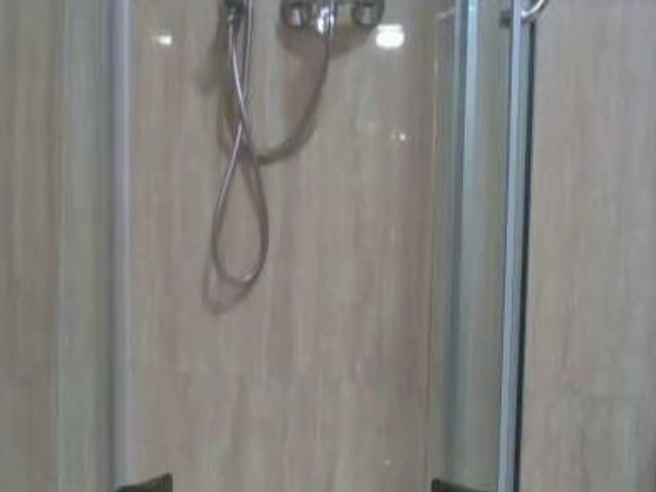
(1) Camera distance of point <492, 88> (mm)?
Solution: approximately 775 mm
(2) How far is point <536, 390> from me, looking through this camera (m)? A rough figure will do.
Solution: approximately 0.96 m
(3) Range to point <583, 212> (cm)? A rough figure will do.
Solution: approximately 98 cm
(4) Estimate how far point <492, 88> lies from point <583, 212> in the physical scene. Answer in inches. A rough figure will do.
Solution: approximately 12 in
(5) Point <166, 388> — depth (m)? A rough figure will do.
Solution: approximately 0.95 m
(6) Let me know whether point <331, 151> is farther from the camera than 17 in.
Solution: yes
